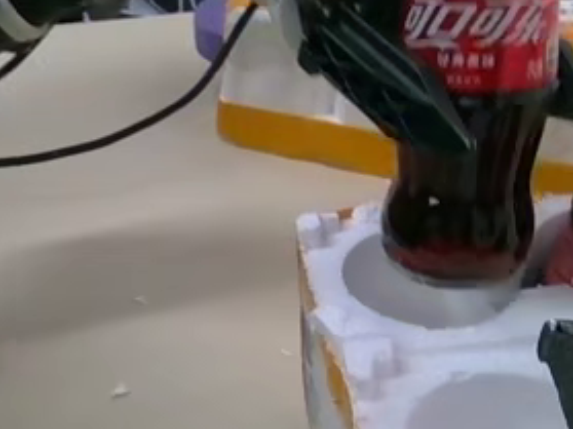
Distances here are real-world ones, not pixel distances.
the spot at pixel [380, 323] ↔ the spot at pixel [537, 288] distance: 69 millimeters.
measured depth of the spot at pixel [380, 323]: 310 millimeters.
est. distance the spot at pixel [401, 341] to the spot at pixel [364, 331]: 14 millimeters.
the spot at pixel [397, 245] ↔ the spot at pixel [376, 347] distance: 43 millimeters.
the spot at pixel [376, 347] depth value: 298 millimeters.
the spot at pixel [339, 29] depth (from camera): 308 millimeters.
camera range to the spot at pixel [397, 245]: 319 millimeters.
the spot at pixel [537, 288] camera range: 338 millimeters.
